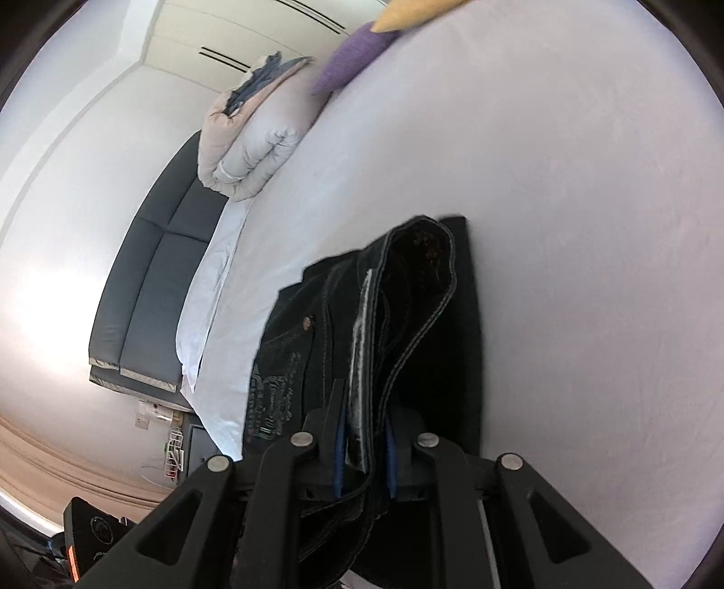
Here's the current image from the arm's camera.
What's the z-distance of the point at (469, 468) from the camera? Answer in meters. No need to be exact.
0.07 meters.
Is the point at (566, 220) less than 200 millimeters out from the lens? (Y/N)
Y.
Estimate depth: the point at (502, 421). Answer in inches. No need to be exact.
5 inches.
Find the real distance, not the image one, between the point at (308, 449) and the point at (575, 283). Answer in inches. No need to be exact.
6 inches.
